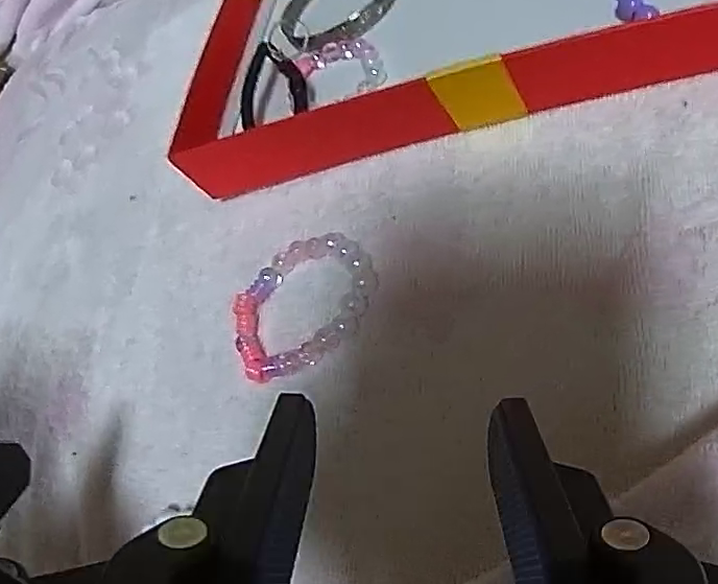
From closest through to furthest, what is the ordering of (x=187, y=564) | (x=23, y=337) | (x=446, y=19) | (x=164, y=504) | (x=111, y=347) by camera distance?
(x=187, y=564) < (x=164, y=504) < (x=446, y=19) < (x=111, y=347) < (x=23, y=337)

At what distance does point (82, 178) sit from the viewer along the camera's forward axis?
1.188ft

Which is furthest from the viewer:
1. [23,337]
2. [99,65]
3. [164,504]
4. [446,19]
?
[99,65]

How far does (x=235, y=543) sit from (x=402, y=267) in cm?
13.2

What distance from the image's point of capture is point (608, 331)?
0.158 metres

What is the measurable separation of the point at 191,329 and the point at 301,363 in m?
0.060

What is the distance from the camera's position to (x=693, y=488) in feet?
0.415

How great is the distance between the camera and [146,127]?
0.349m

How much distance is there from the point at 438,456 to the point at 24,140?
442mm

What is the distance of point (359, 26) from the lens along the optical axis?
266mm

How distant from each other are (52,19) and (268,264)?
0.560 m

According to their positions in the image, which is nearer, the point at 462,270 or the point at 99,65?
the point at 462,270

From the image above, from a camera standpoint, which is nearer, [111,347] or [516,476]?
[516,476]

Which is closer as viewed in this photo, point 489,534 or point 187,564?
point 187,564

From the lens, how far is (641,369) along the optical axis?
0.149 meters

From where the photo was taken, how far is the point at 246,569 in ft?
0.254

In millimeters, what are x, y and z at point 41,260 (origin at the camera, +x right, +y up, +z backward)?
(-186, 16, -343)

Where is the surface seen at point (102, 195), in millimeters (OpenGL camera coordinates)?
(-145, 52, -339)

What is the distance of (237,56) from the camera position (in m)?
0.293

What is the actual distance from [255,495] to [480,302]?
0.108 m

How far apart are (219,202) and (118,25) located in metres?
0.297

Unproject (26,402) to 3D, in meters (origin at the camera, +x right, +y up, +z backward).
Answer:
(-0.166, -0.057, -0.288)

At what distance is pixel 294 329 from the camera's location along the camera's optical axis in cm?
21.6
